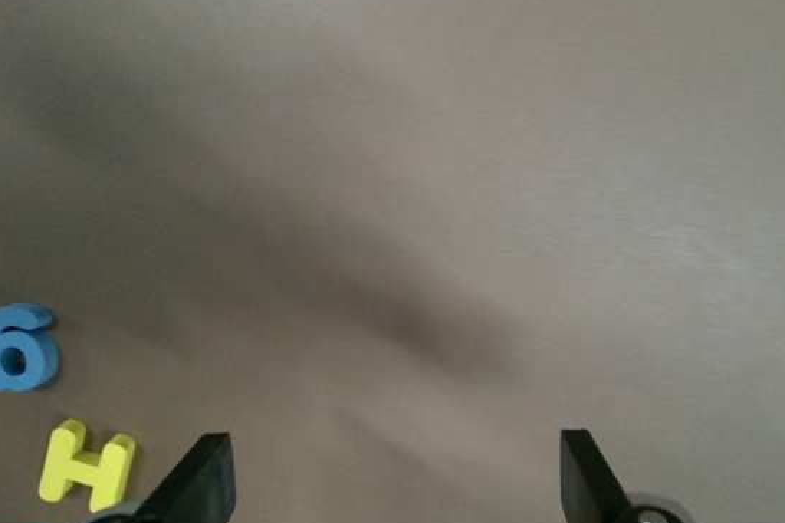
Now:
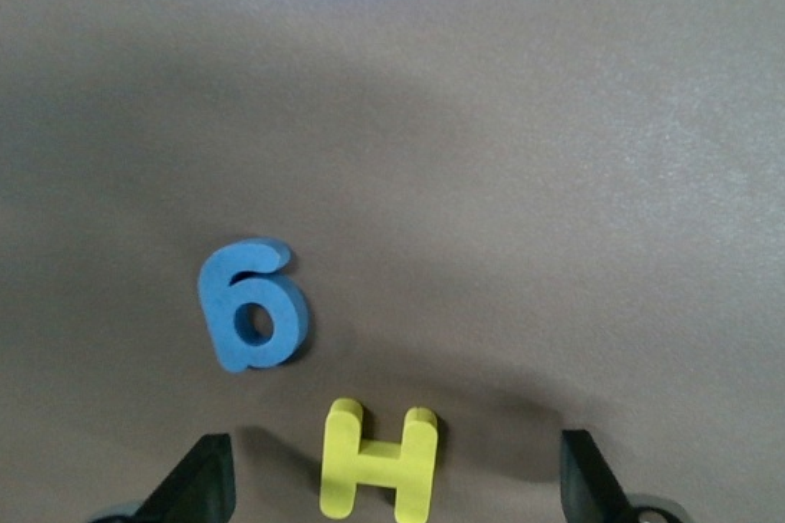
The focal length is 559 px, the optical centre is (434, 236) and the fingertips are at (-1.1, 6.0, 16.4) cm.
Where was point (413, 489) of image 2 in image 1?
[104, 488]
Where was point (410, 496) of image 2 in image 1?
[101, 493]
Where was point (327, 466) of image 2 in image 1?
[47, 464]
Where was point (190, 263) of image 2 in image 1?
out of view
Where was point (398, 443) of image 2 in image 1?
[99, 457]
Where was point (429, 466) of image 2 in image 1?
[116, 475]
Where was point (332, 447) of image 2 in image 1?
[53, 452]
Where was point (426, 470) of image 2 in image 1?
[114, 478]
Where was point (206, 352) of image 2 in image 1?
out of view
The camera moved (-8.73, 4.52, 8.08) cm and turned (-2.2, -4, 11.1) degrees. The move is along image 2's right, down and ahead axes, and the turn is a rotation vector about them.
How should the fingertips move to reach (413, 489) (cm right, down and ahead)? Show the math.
In image 1: (104, 488)
Lens distortion: small
Without the rotation = (104, 488) rotated by (2.2, 4, -11.1) degrees = (209, 506)
Parallax in x = 209 - 413 = -204 px
Pixels from centre = 209 - 434 = -225 px
Depth = (focal length * move right - pixels from centre * move ahead) / parallax = (559 * (-8.73) - (-225) * 8.08) / (-204) = (-4880.07 - (-1818)) / (-204) = -3062.07 / (-204) = 15.0 cm
Right of the camera = (x - centre x) * depth / focal length = (413 - 434) * 15.0 / 559 = -0.6 cm
Down from the camera = (y - centre y) * depth / focal length = (489 - 236) * 15.0 / 559 = 6.8 cm
Offset = (right, down, depth) - fingertips = (-0.6, 6.8, 15.0) - (-1.1, 6.0, 16.4) = (0.5, 0.8, -1.4) cm
If I closed now, would that point be between the fingertips? yes
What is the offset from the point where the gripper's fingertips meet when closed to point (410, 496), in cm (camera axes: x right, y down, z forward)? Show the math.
In image 1: (101, 493)
Lens distortion: small
Without the rotation = (101, 493) rotated by (2.2, 4, -11.1) degrees = (207, 511)
Parallax in x = 207 - 410 = -203 px
Pixels from centre = 207 - 434 = -227 px
Depth = (focal length * move right - pixels from centre * move ahead) / parallax = (559 * (-8.73) - (-227) * 8.08) / (-203) = (-4880.07 - (-1834.16)) / (-203) = -3045.91 / (-203) = 15.0 cm
Right of the camera = (x - centre x) * depth / focal length = (410 - 434) * 15.0 / 559 = -0.6 cm
Down from the camera = (y - centre y) * depth / focal length = (496 - 236) * 15.0 / 559 = 7.0 cm
Offset = (right, down, depth) - fingertips = (-0.6, 7.0, 15.0) - (-1.1, 6.0, 16.4) = (0.5, 1.0, -1.4) cm
If I closed now, would that point be between the fingertips? yes
